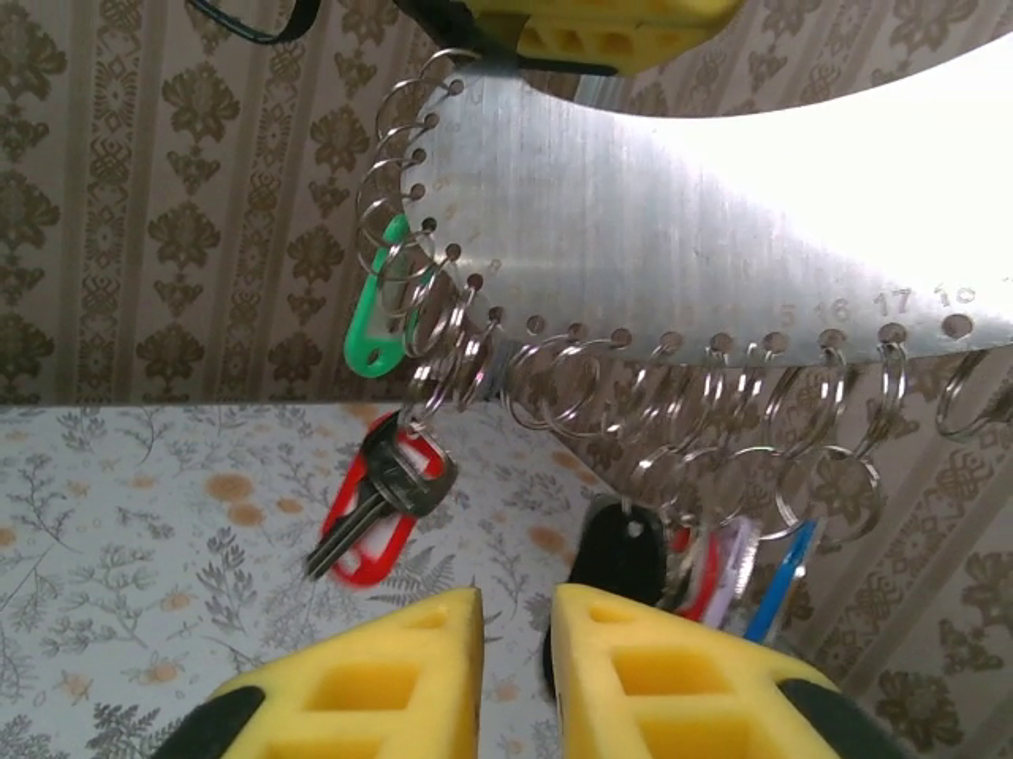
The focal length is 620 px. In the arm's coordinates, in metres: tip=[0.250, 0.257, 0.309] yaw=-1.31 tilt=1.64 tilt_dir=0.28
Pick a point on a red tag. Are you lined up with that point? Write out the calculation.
Red tag: pixel (374, 568)
Spot straight below the gripper: below the picture
Gap right in the picture: about -0.023 m
Gap up in the picture: about 0.042 m
Picture right, in the arm's axes = (cos(yaw), sin(yaw)) = (cos(-1.31), sin(-1.31)) = (0.258, -0.966)
Picture up, in the arm's axes = (-sin(yaw), cos(yaw)) = (0.966, 0.258)
Move = gap right * picture right + gap up * picture up = -0.023 * (0.258, -0.966) + 0.042 * (0.966, 0.258) = (0.035, 0.033) m
Goal = tip + move = (0.250, 0.257) + (0.035, 0.033) = (0.285, 0.290) m
Distance to move = sqrt(0.035^2 + 0.033^2) = 0.048 m
Lined up (within 0.02 m)? 0.048 >= 0.02, so no
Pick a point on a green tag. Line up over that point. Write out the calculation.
Green tag: pixel (377, 324)
Spot straight below the gripper: below the picture
Gap right in the picture: about -0.039 m
Gap up in the picture: about 0.078 m
Picture right, in the arm's axes = (cos(yaw), sin(yaw)) = (cos(-1.31), sin(-1.31)) = (0.258, -0.966)
Picture up, in the arm's axes = (-sin(yaw), cos(yaw)) = (0.966, 0.258)
Move = gap right * picture right + gap up * picture up = -0.039 * (0.258, -0.966) + 0.078 * (0.966, 0.258) = (0.065, 0.058) m
Goal = tip + move = (0.250, 0.257) + (0.065, 0.058) = (0.315, 0.315) m
Distance to move = sqrt(0.065^2 + 0.058^2) = 0.087 m
Already lined up (within 0.02 m)? 0.087 >= 0.02, so no
